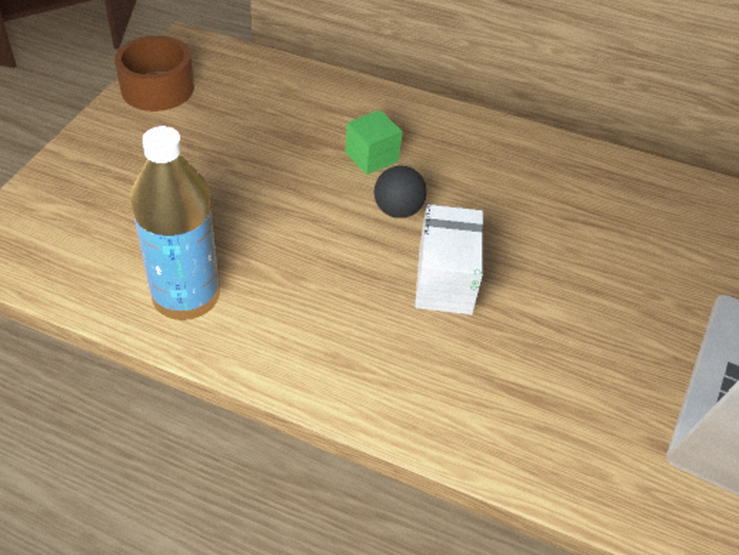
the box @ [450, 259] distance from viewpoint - 775 mm
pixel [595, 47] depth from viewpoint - 1187 mm
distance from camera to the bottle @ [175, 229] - 689 mm
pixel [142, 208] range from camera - 680 mm
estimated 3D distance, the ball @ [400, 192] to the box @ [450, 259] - 115 mm
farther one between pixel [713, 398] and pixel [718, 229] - pixel [718, 229]
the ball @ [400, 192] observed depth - 853 mm
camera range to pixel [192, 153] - 943 mm
